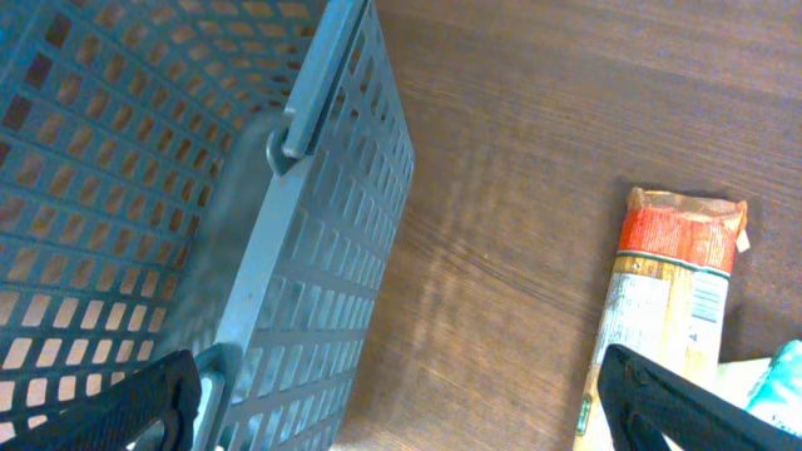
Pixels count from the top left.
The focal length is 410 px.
If the photo is trimmed a little at a time from the top, which of the green packet at (775, 396) or the barcode gets cut off first?
A) the green packet
B) the barcode
Answer: B)
Pushing the barcode from its right side in the image, would it travel toward the edge or the middle of the photo?
A) the edge
B) the middle
Answer: B)
Moving the barcode which way, left or right, would make it more off-centre in the picture?
A) left
B) right
Answer: B)
